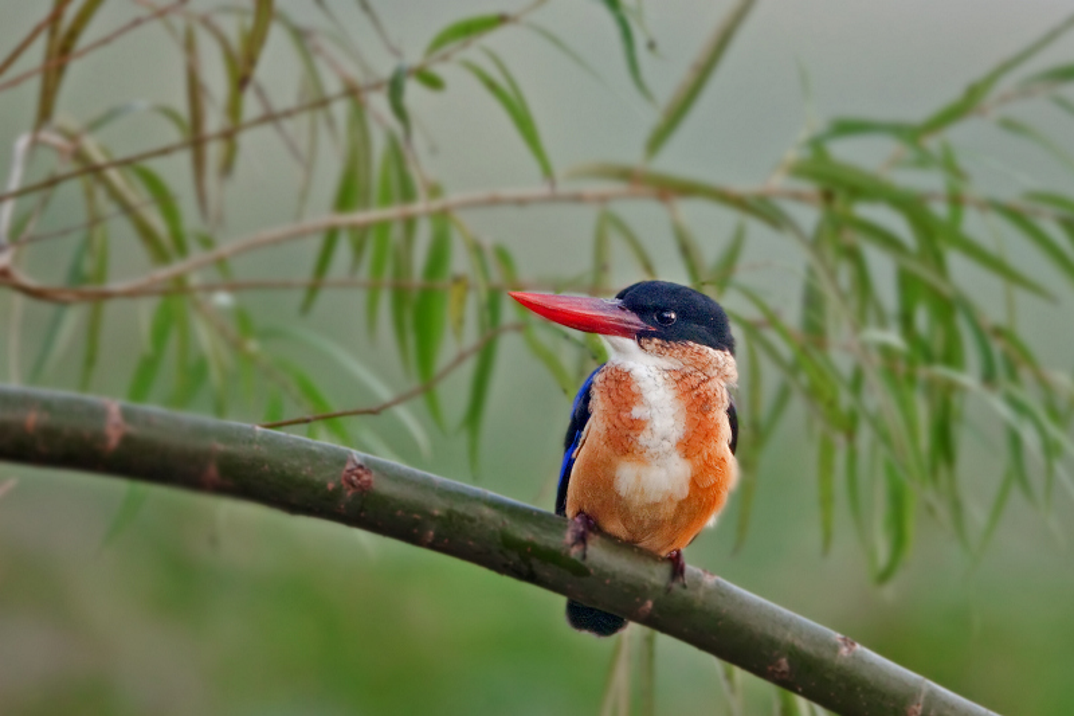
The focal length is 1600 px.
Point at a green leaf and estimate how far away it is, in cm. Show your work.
Position in the image: (482, 372)
Endpoints: (471, 466), (482, 254)
Size in pixels = sqrt((482 - 471)**2 + (466 - 254)**2) = 212 px
Real size ~ 11.5 cm
Depth = focal length * real size / size in pixels = 1600 * 11.5 / 212 = 86.8 cm
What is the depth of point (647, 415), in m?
0.675
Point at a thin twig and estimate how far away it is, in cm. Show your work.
Position in the image: (410, 391)
Endpoints: (259, 426), (522, 327)
Size in pixels = sqrt((522 - 259)**2 + (426 - 327)**2) = 281 px
Real size ~ 10.7 cm
Depth = focal length * real size / size in pixels = 1600 * 10.7 / 281 = 60.9 cm
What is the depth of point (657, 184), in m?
0.929
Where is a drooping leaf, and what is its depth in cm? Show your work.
Position in the image: (432, 309)
Endpoints: (432, 417), (438, 215)
Size in pixels = sqrt((438 - 432)**2 + (417 - 215)**2) = 202 px
Real size ~ 11.3 cm
Depth = focal length * real size / size in pixels = 1600 * 11.3 / 202 = 89.5 cm
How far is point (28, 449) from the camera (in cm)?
44.9
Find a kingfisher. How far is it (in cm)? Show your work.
Position in the image: (647, 423)
Endpoints: (626, 625), (658, 281)
Size in pixels = sqrt((658 - 626)**2 + (625 - 281)**2) = 345 px
Real size ~ 14.7 cm
Depth = focal length * real size / size in pixels = 1600 * 14.7 / 345 = 68.2 cm
